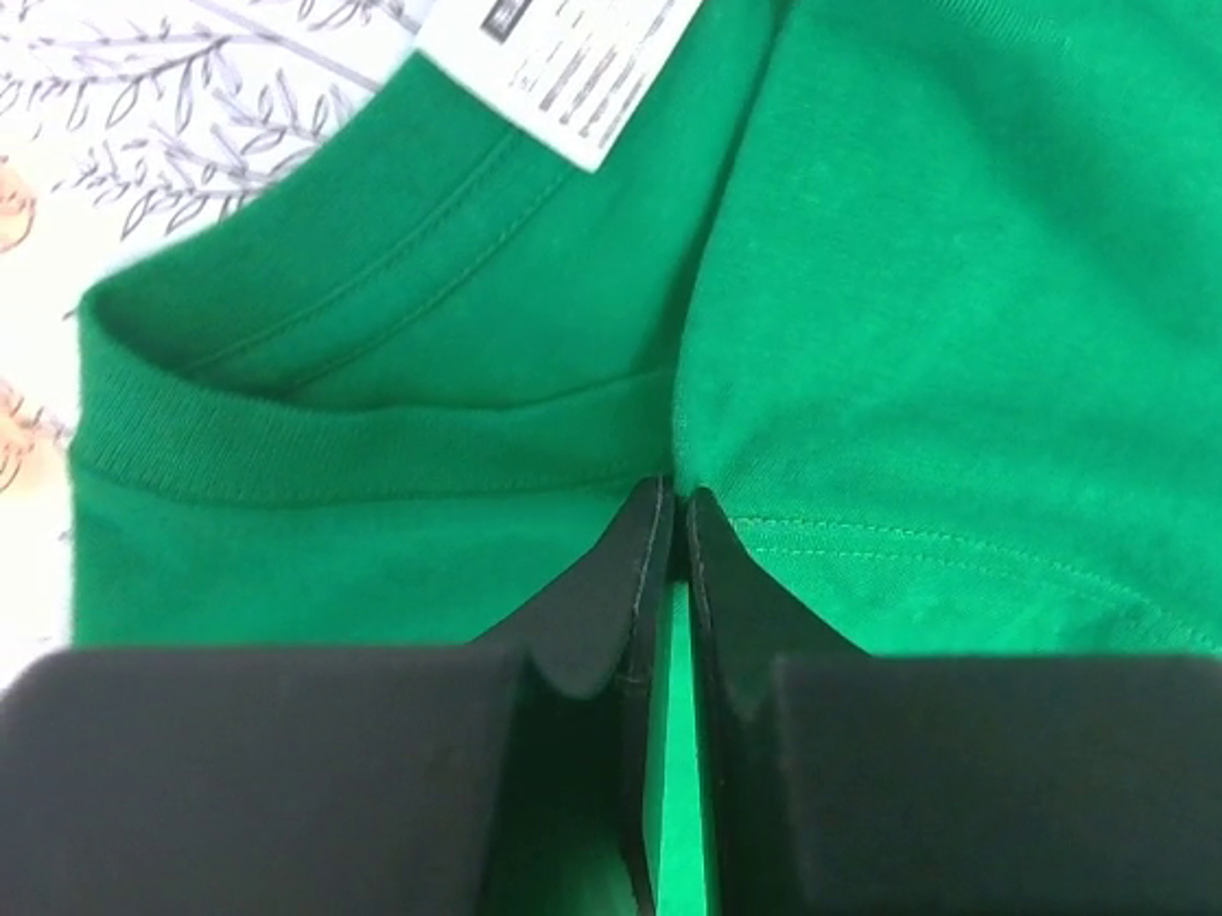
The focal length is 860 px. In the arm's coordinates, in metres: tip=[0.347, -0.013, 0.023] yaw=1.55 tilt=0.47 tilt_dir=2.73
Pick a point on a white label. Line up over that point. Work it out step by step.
White label: at (565, 9)
Spot straight below the gripper: (670, 489)
Offset right in the image: about -0.015 m
Offset up in the image: about 0.079 m
Image right, in the arm's axes = (cos(yaw), sin(yaw)) = (cos(1.55), sin(1.55)) = (0.021, 1.000)
Image up, in the arm's axes = (-sin(yaw), cos(yaw)) = (-1.000, 0.021)
Move = offset right * image right + offset up * image up = -0.015 * (0.021, 1.000) + 0.079 * (-1.000, 0.021) = (-0.079, -0.013) m
New position = tip + move = (0.347, -0.013) + (-0.079, -0.013) = (0.268, -0.026) m
Distance to move = sqrt((-0.079)^2 + (-0.013)^2) = 0.080 m
Lined up before moving (within 0.02 m)? 0.080 >= 0.02, so no
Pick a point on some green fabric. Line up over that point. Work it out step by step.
Green fabric: at (973, 259)
Spot straight below the gripper: (670, 489)
Offset right in the image: about 0.051 m
Offset up in the image: about 0.040 m
Image right, in the arm's axes = (cos(yaw), sin(yaw)) = (cos(1.55), sin(1.55)) = (0.021, 1.000)
Image up, in the arm's axes = (-sin(yaw), cos(yaw)) = (-1.000, 0.021)
Move = offset right * image right + offset up * image up = 0.051 * (0.021, 1.000) + 0.040 * (-1.000, 0.021) = (-0.039, 0.052) m
New position = tip + move = (0.347, -0.013) + (-0.039, 0.052) = (0.308, 0.039) m
Distance to move = sqrt((-0.039)^2 + 0.052^2) = 0.065 m
Lined up before moving (within 0.02 m)? 0.065 >= 0.02, so no
